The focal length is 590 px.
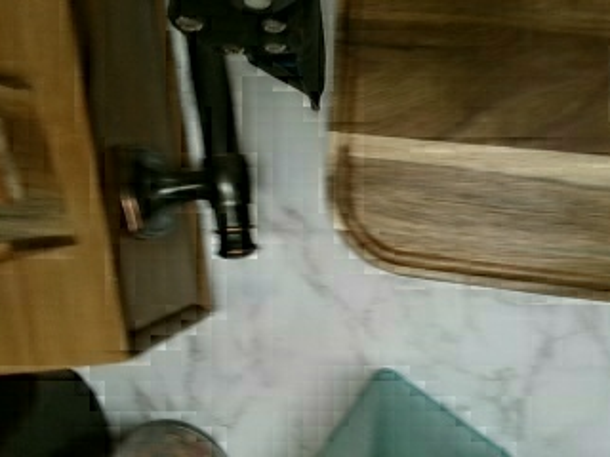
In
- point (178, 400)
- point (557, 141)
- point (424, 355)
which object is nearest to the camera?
point (557, 141)

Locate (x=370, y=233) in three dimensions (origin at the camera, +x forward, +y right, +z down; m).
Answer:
(0.382, 0.043, 0.003)

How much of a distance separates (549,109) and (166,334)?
26.7 centimetres

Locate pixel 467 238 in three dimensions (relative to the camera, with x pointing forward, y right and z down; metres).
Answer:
(0.371, 0.104, 0.007)

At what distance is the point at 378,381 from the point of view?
0.383 meters

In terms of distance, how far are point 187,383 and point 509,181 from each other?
0.262 meters

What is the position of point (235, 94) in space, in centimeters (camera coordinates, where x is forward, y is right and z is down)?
(40.8, -4.8, -9.2)

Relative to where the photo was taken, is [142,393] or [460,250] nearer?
[460,250]

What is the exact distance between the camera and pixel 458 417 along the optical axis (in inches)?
15.45

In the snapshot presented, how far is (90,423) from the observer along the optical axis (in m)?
0.425

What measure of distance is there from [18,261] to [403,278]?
0.227m

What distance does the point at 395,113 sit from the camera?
0.375 meters

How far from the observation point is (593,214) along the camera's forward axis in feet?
1.166

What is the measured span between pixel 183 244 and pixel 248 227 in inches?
2.97

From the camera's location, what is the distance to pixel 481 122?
1.196 feet

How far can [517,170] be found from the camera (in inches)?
14.25

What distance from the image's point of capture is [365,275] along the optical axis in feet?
1.309

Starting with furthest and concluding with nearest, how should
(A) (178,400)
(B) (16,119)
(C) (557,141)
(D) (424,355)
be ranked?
(A) (178,400), (D) (424,355), (C) (557,141), (B) (16,119)

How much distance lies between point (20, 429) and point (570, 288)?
13.88 inches

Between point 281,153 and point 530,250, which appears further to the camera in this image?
point 281,153

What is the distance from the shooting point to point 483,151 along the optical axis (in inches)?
14.38

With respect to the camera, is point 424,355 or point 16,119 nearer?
point 16,119

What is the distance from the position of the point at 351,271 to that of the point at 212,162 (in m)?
0.128
